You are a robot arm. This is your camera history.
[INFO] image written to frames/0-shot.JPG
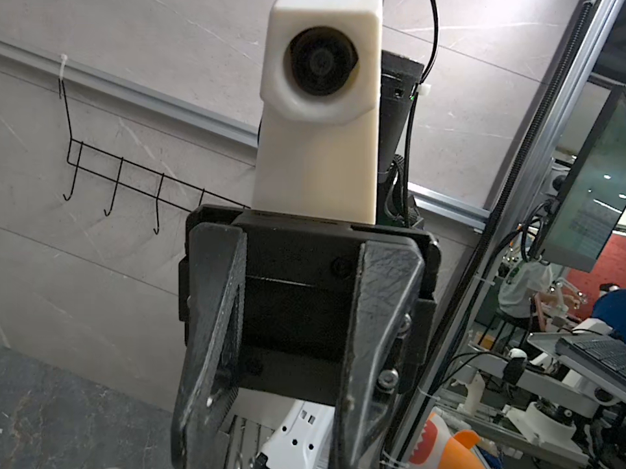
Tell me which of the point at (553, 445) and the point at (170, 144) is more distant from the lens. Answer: the point at (553, 445)
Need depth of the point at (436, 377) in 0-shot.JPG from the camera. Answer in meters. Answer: 0.776 m
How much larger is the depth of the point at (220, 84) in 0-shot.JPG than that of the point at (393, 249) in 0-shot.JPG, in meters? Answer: 0.559 m
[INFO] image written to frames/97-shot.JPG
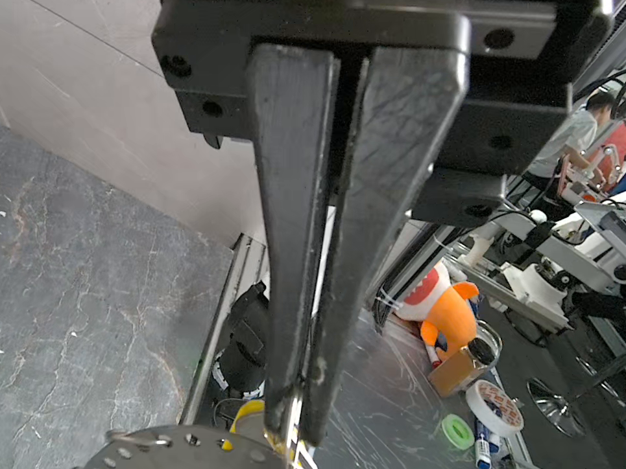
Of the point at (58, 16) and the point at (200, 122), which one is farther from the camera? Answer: the point at (58, 16)
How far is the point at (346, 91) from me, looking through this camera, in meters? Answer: 0.110 m
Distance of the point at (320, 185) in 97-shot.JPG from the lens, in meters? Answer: 0.099 m
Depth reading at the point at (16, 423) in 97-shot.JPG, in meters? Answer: 0.362 m
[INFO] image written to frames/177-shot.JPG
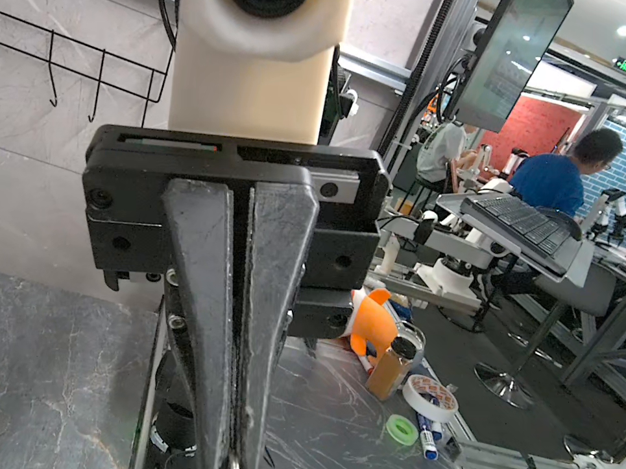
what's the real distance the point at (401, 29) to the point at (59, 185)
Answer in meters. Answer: 0.594 m
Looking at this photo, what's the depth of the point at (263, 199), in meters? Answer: 0.127 m
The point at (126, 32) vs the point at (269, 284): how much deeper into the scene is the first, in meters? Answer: 0.512 m
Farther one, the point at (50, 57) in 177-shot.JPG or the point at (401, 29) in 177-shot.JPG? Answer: the point at (401, 29) in 177-shot.JPG
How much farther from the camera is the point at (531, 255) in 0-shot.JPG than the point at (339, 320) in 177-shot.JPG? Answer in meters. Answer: 0.420 m
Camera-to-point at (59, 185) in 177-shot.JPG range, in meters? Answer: 0.684 m
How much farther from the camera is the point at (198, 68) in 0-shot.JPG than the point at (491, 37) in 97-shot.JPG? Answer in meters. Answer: 0.600 m
